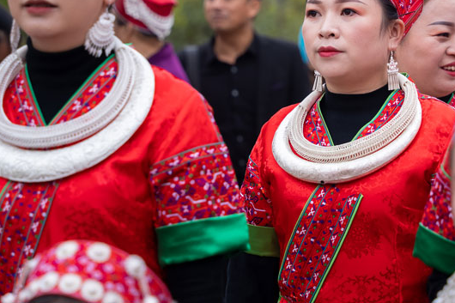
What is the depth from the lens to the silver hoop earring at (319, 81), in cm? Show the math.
Edge pixels: (318, 71), (315, 91)
Physical span across the line of sight ≈ 7.6 cm
Span in the image = sqrt((318 - 315)^2 + (91 - 71)^2) = 20 px
Focal length ≈ 770 px
Distance = focal length * physical span / span in the image = 770 * 7.6 / 20 = 292.6 cm
